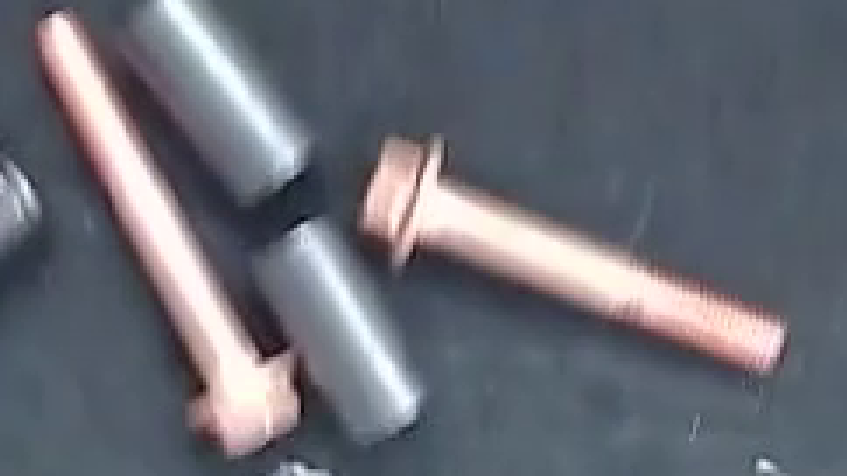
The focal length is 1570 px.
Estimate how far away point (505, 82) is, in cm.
27.0
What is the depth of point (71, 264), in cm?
26.9
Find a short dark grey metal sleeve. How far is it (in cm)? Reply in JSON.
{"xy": [183, 47], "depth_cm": 25.4}
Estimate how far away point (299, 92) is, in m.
0.269
